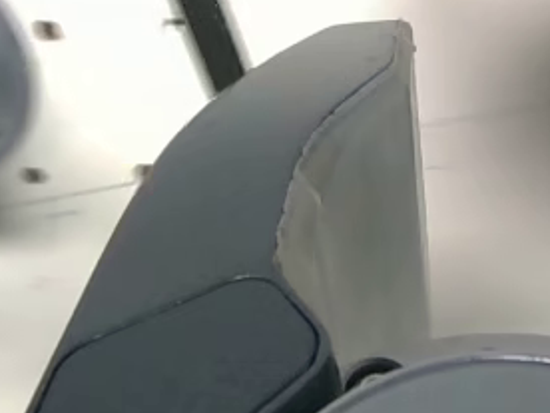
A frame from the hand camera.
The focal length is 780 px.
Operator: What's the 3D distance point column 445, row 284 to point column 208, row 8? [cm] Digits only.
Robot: 15.6
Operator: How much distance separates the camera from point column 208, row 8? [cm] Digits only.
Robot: 29.4
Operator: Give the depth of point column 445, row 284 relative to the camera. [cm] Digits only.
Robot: 34.4
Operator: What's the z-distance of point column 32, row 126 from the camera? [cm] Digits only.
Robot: 34.1
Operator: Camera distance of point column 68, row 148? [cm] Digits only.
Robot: 34.3
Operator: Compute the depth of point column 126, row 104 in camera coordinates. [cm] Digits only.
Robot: 32.5
